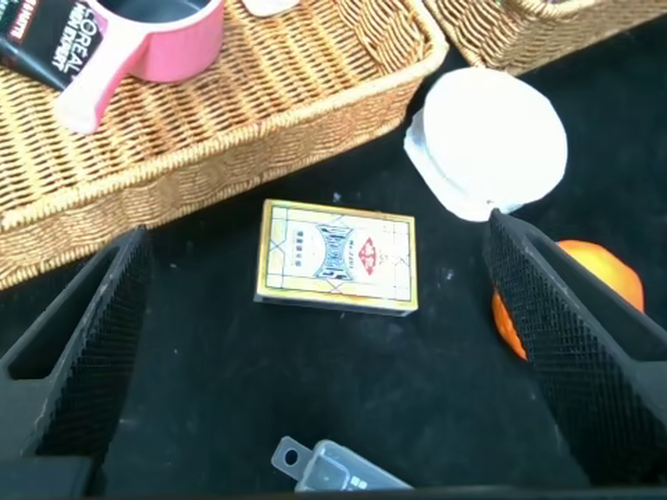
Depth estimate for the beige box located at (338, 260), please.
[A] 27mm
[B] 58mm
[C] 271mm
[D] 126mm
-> [C]
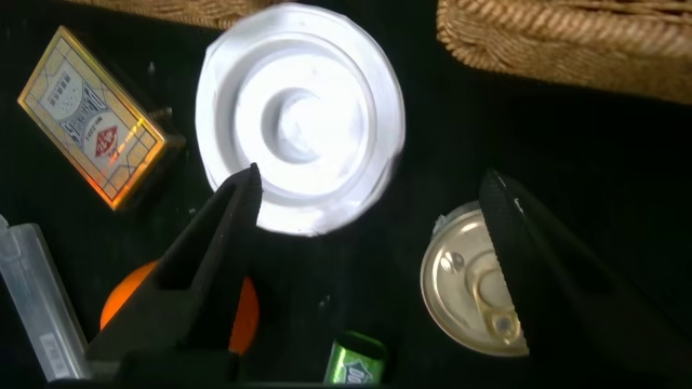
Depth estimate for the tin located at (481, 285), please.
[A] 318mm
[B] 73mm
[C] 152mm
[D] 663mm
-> [C]
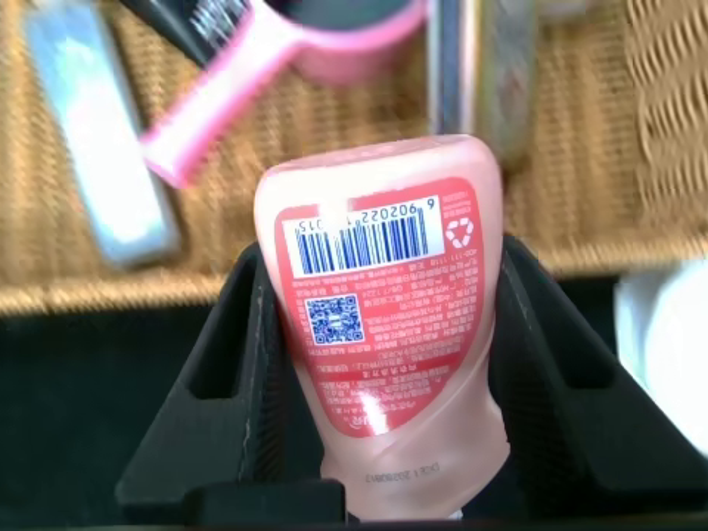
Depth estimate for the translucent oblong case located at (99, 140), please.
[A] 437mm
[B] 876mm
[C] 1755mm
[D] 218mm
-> [D]
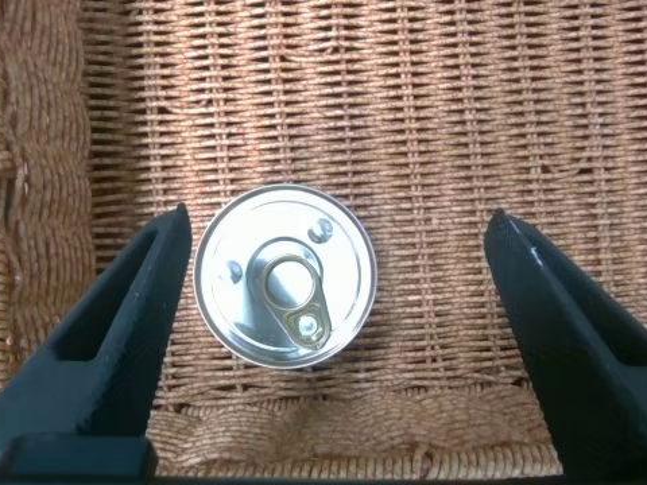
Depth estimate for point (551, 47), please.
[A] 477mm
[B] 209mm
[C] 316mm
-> [B]
